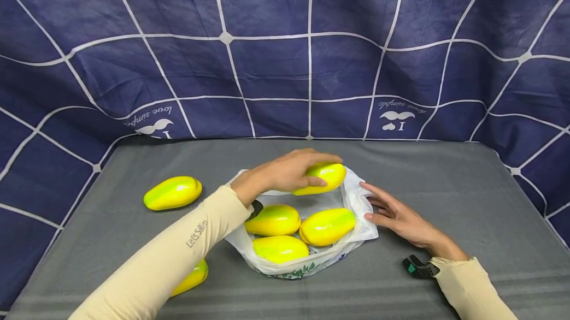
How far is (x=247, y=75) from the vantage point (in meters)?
0.517

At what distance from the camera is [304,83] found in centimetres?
53.0

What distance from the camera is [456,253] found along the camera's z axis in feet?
1.304

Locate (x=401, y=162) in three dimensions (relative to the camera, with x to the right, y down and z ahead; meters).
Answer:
(0.301, 0.008, 0.633)

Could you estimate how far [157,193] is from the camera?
529 mm

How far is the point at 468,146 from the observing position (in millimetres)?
665

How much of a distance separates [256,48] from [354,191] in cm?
36.3

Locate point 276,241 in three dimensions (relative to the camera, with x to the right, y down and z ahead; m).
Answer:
(-0.014, 0.158, 0.444)

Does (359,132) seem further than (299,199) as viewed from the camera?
Yes

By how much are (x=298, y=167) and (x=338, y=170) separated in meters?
0.119

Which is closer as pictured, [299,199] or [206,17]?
[206,17]

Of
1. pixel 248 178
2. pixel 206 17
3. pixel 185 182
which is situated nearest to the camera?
pixel 248 178

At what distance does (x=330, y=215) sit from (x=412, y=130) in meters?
0.379

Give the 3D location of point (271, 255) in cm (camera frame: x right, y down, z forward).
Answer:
(-2.3, 18.3, 43.8)

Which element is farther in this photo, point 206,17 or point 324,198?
point 324,198

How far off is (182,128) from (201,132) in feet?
0.147

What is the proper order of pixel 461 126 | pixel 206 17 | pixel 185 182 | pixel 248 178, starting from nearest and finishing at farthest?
pixel 248 178 → pixel 206 17 → pixel 185 182 → pixel 461 126

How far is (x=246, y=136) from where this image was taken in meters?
0.700

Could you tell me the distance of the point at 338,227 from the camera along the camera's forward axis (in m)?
0.477

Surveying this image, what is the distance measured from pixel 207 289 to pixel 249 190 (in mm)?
251

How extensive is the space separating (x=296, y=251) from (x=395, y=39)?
44.5 cm

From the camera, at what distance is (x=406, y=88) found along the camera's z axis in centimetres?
53.4

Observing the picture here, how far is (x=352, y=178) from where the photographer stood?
53.5 centimetres
